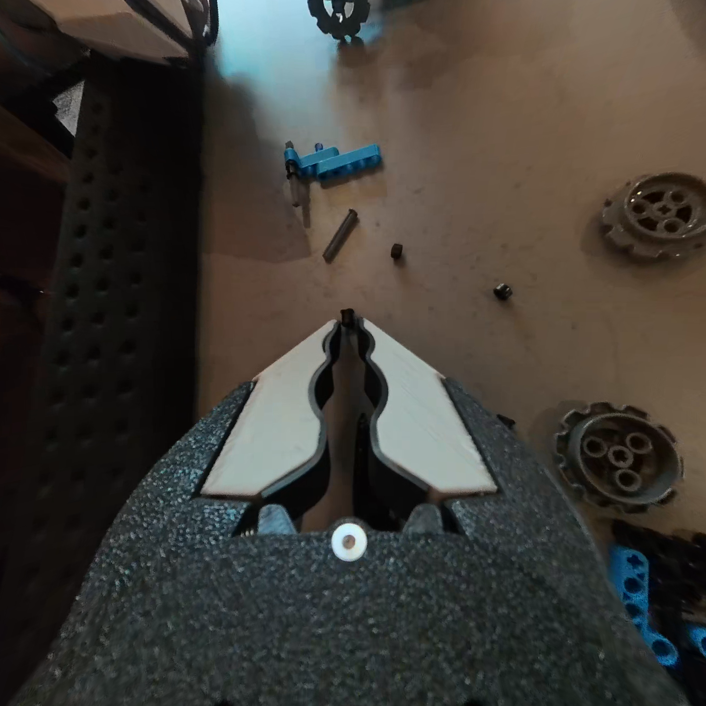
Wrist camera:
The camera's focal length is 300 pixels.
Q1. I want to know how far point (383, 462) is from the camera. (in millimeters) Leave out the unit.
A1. 70

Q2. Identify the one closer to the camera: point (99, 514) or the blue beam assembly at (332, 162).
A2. point (99, 514)

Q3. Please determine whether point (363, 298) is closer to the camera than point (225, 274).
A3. yes

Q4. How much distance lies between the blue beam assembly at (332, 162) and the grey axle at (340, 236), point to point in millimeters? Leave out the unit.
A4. 47

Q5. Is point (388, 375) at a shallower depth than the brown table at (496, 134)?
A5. yes

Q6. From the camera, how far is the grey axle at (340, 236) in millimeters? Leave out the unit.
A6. 167

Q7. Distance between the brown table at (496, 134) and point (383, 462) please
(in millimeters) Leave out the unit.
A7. 186

